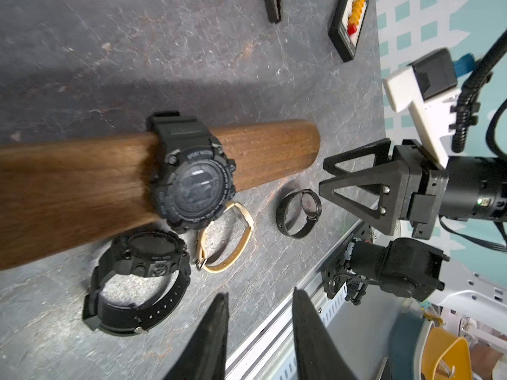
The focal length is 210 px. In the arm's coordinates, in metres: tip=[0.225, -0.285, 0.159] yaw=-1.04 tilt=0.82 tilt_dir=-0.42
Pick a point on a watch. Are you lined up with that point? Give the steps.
Watch: at (192, 182)
Where the gripper would land if lowered straight down: (176, 248)
Offset right in the image ~ -0.011 m, ignoring height (the point only appears right of the landing spot because of the viewpoint)
Offset up in the image ~ 0.050 m
Image right, in the arm's axes = (cos(yaw), sin(yaw)) = (cos(-1.04), sin(-1.04)) = (0.506, -0.862)
Image up, in the arm's axes = (-sin(yaw), cos(yaw)) = (0.862, 0.506)
Move = offset right * image right + offset up * image up = -0.011 * (0.506, -0.862) + 0.050 * (0.862, 0.506) = (0.038, 0.035) m
New position = tip + move = (0.225, -0.285) + (0.038, 0.035) = (0.263, -0.250) m
Length of the move = sqrt(0.038**2 + 0.035**2) = 0.052 m
Lined up (within 0.02 m)? 0.052 >= 0.02, so no
